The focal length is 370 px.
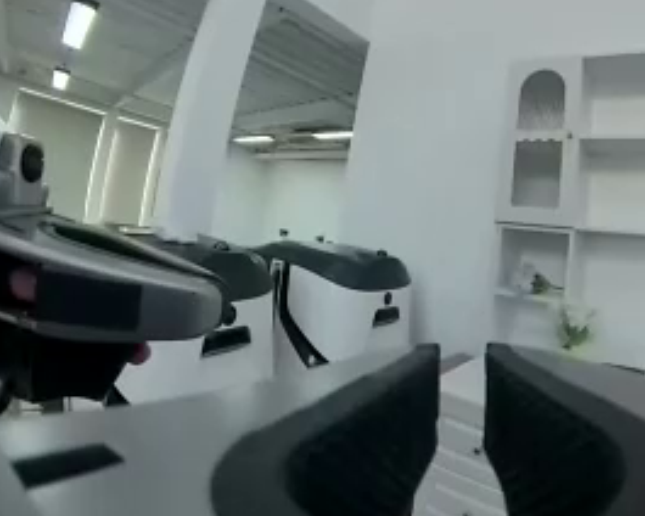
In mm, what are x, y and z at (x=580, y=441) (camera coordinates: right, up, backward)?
(48, -41, -61)

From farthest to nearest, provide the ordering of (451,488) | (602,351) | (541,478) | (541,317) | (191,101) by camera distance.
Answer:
(191,101), (541,317), (602,351), (451,488), (541,478)

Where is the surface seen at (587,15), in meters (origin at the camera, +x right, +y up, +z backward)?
(1.094, 1.041, -1.065)

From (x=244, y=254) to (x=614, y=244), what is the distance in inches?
50.93

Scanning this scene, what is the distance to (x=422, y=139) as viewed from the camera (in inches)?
71.26

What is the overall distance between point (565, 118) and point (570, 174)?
0.695 ft

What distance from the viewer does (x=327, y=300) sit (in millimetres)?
1410

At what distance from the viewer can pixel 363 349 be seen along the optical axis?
56.74 inches

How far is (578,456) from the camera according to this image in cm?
6.2

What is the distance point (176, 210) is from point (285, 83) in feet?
9.40

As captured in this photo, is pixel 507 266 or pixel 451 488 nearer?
pixel 451 488

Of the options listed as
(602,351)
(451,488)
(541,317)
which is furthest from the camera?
(541,317)

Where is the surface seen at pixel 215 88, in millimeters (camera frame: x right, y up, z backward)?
(-546, 764, -1696)

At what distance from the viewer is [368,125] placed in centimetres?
214.2

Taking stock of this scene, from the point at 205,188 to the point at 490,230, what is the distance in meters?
1.33

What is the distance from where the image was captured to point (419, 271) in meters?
1.82

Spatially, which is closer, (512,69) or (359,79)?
(512,69)

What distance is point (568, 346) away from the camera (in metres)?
0.96

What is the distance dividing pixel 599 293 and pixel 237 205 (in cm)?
634.4

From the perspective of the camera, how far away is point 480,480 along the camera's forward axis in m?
0.92

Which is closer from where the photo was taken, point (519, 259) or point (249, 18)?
point (519, 259)

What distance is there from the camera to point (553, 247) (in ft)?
4.20

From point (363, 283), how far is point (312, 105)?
379.9 centimetres
